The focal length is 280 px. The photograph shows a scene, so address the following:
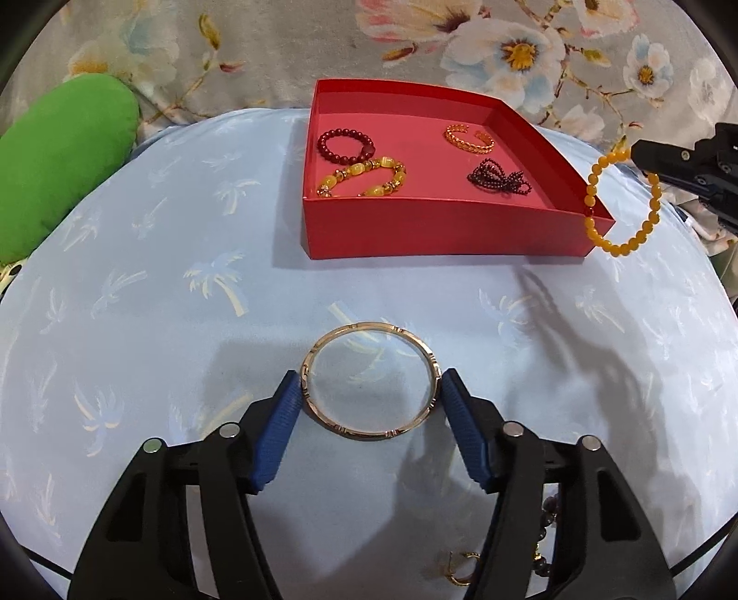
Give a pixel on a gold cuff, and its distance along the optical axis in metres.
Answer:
(468, 138), 0.288 metres

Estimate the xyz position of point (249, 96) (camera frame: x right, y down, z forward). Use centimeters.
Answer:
(-19.3, -32.7, 34.1)

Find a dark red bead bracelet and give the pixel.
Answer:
[346, 145]

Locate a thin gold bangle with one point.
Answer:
(369,379)

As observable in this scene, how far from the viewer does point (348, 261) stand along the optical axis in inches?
6.68

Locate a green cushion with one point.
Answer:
(60, 161)

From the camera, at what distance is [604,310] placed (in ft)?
0.542

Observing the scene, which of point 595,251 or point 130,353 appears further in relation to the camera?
point 595,251

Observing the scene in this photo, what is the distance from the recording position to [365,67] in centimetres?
32.5

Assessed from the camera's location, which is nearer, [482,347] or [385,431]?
[385,431]

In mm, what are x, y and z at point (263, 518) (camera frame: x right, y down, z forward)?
(-43, 88, 83)

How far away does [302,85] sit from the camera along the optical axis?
344 mm

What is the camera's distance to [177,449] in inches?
2.55

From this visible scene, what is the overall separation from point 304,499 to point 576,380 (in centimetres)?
15.6

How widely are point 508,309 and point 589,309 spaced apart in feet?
0.262

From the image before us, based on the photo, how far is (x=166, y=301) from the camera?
13.9cm

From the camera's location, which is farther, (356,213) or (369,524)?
(356,213)

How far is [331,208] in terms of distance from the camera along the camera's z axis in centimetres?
13.7

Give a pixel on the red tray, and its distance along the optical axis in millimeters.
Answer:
[442,230], 159 millimeters

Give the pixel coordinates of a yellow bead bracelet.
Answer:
[364, 177]

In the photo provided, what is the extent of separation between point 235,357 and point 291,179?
159 mm

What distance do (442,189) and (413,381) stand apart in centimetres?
17.0

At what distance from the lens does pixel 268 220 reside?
0.186 metres
